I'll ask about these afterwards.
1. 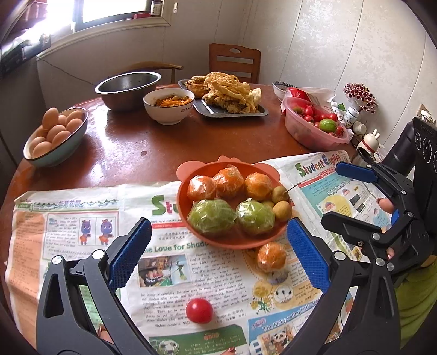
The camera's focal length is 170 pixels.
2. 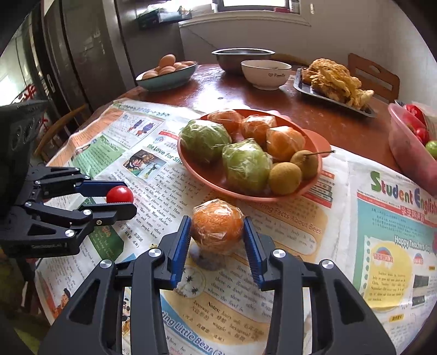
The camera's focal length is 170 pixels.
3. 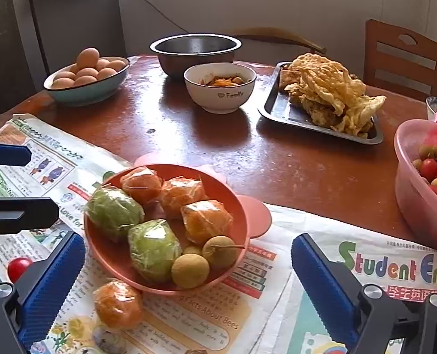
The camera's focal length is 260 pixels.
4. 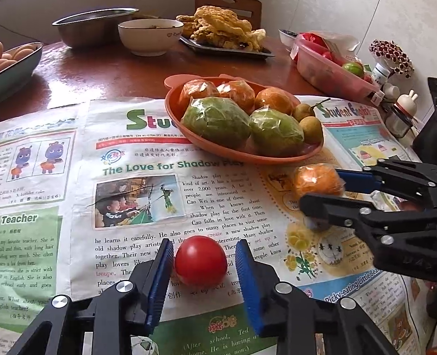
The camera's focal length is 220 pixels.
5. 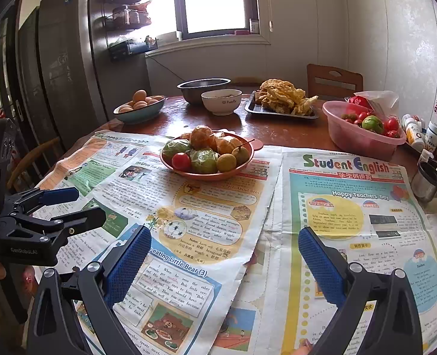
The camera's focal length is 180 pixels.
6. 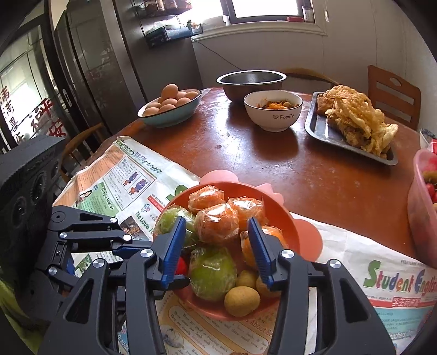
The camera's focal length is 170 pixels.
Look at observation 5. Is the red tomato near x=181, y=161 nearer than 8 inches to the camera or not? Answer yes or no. No.
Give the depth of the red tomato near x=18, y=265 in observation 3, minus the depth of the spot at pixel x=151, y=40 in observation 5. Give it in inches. -27.9 inches.
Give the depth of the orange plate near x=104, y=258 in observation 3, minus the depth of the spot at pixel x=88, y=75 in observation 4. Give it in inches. -2.3 inches.
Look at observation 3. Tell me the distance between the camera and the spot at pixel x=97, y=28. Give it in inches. 36.2 inches.
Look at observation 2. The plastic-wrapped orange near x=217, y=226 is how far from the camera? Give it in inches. 4.0 inches.
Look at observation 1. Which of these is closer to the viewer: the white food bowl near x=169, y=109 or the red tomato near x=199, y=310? The red tomato.
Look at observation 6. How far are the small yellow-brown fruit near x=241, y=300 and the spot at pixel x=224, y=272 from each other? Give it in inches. 1.1 inches.
